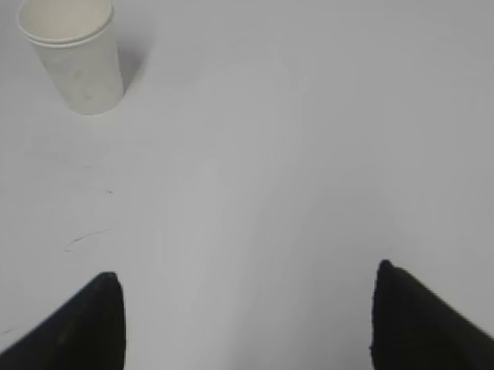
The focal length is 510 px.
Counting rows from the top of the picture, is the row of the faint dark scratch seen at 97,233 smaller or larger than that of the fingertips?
The row number is smaller for the faint dark scratch seen at 97,233.
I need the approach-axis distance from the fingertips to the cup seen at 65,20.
35.6 cm forward.
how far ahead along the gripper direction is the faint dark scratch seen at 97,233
Approximately 24.0 cm.
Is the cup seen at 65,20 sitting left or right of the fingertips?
Left, that's it.
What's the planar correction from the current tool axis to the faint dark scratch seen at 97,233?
Move the gripper 10.9 cm left and 11.2 cm down.
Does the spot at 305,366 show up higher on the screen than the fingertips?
No.
